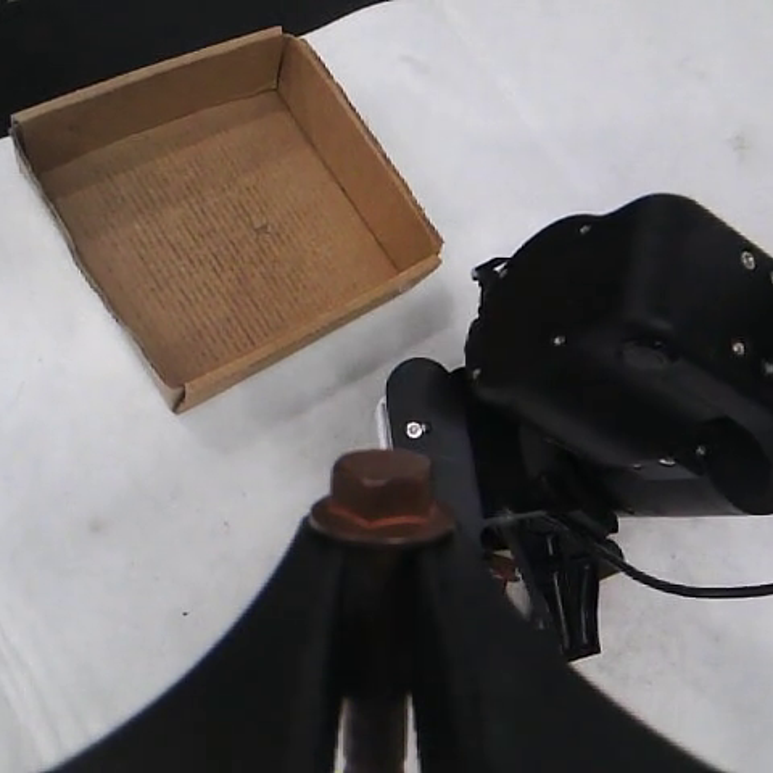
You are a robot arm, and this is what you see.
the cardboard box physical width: 0.165 m
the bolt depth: 0.104 m
